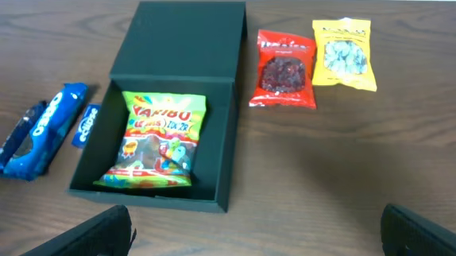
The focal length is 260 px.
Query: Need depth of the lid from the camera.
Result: 0.424 m
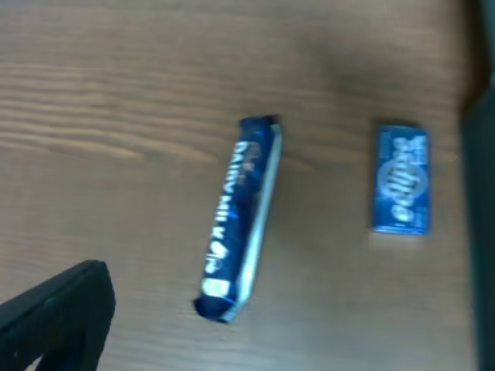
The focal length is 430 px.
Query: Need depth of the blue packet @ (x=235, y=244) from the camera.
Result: 0.288 m
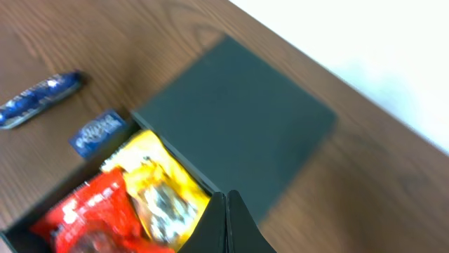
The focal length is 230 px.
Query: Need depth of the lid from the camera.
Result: 0.285 m
